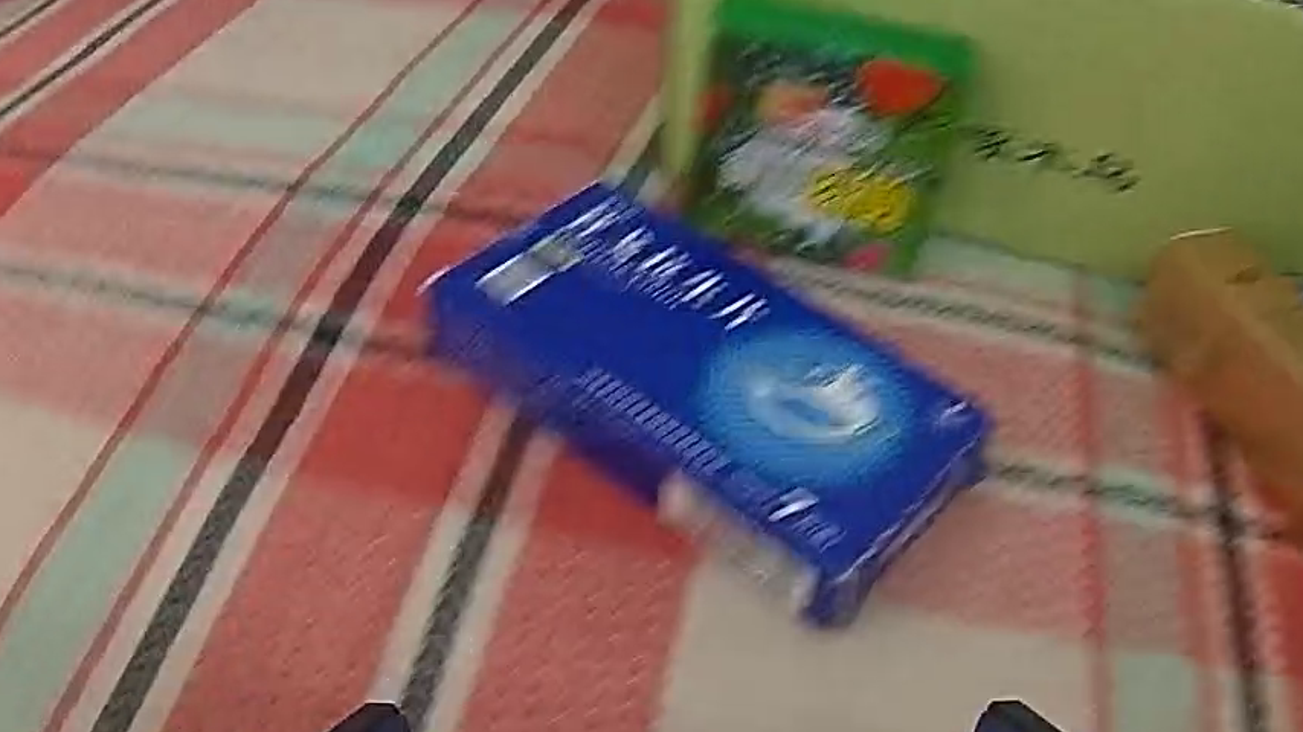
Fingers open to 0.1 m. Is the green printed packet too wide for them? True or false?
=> False
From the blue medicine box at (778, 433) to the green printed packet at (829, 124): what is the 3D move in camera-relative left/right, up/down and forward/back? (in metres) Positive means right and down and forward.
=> [+0.015, -0.071, +0.037]
